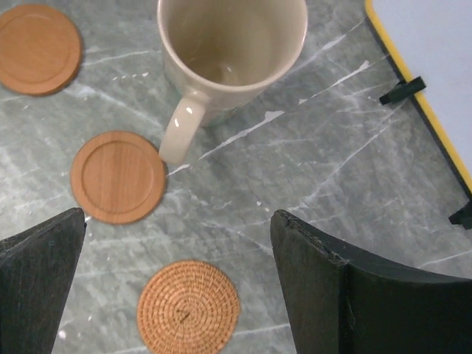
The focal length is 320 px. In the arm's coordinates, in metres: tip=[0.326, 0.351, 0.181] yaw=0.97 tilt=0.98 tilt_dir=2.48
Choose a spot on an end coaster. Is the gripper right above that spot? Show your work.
End coaster: pixel (32, 40)
Going straight down, the gripper lands at: (170, 212)
Error right in the image: about -0.134 m
Error up in the image: about 0.166 m
Image right, in the arm's axes = (cos(yaw), sin(yaw)) = (cos(0.97), sin(0.97)) = (0.565, 0.825)
Image up, in the arm's axes = (-sin(yaw), cos(yaw)) = (-0.825, 0.565)
Move = error right * image right + error up * image up = -0.134 * (0.565, 0.825) + 0.166 * (-0.825, 0.565) = (-0.213, -0.017) m
Goal = tip + move = (0.326, 0.351) + (-0.213, -0.017) = (0.113, 0.334) m
Length of the move = sqrt((-0.213)^2 + (-0.017)^2) = 0.214 m
Lined up (within 0.02 m)? 0.214 >= 0.02, so no
